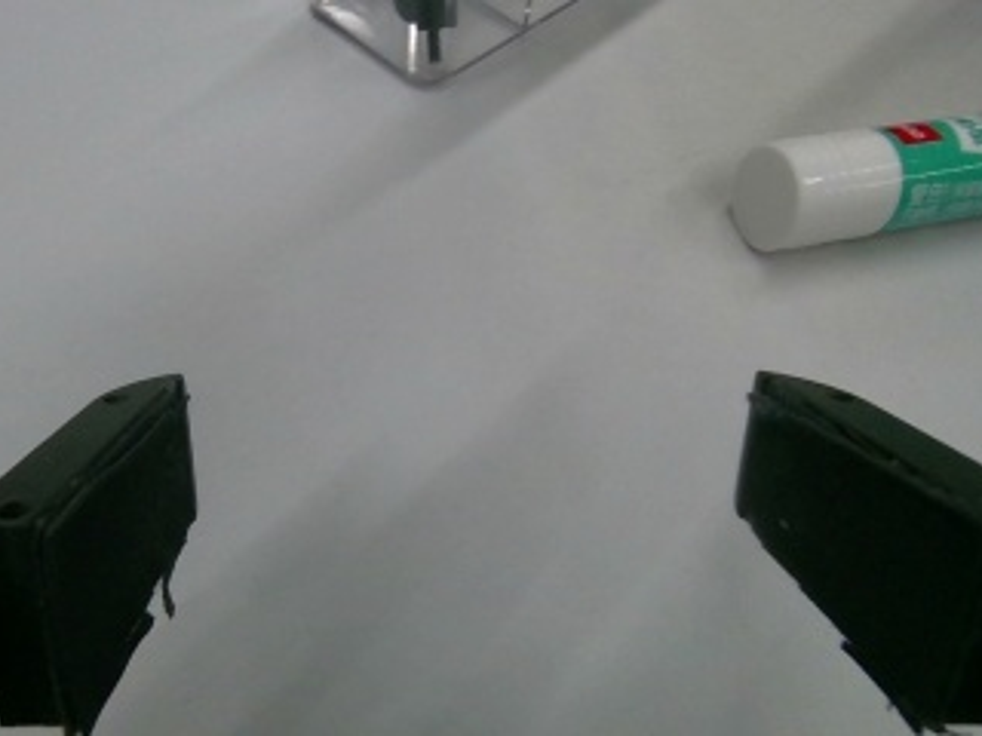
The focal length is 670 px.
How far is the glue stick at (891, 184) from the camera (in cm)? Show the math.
Real span ≈ 2.3 cm
Opposite edges: (884, 128), (898, 228)
Span in pixels = √((898 - 884)² + (228 - 128)²) = 101 px
Distance = focal length · real span / span in pixels = 670 · 2.3 / 101 = 15.3 cm
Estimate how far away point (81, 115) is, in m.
0.190
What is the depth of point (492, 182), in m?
0.178
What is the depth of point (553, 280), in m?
0.162
